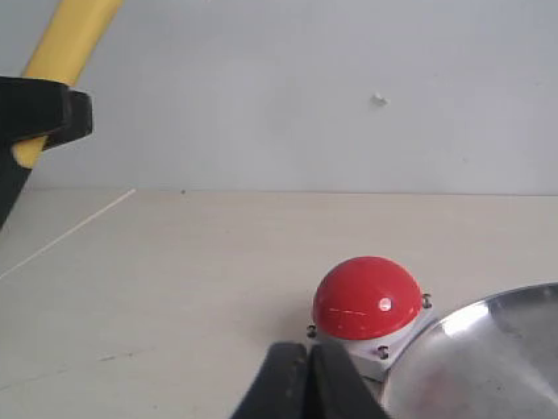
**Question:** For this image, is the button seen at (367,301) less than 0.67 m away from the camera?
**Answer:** Yes.

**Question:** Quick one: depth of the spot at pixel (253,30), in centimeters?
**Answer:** 80.3 cm.

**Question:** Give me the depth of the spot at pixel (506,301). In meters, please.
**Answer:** 0.574 m.

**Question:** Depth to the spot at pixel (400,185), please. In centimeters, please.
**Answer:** 81.5 cm.

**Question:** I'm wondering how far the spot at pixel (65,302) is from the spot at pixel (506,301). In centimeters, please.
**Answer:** 52.1 cm.

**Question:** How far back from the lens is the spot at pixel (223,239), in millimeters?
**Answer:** 838 mm.

